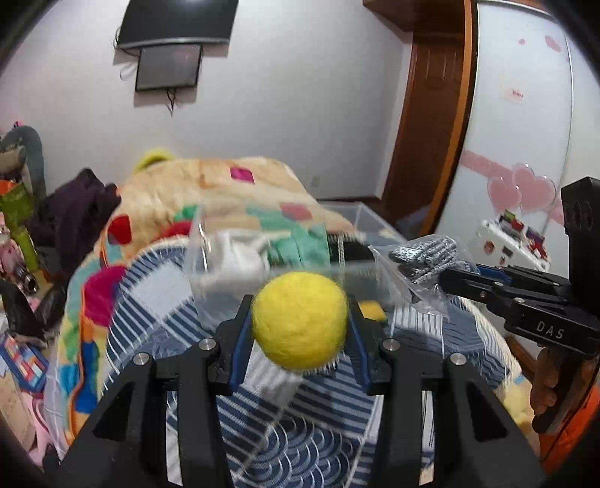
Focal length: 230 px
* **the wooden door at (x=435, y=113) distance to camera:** 157.2cm
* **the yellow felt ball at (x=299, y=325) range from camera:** 9.0cm
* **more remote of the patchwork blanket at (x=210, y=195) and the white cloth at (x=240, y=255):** The patchwork blanket
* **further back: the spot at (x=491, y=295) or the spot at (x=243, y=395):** The spot at (x=243, y=395)
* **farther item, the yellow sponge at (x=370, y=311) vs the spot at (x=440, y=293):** The yellow sponge at (x=370, y=311)
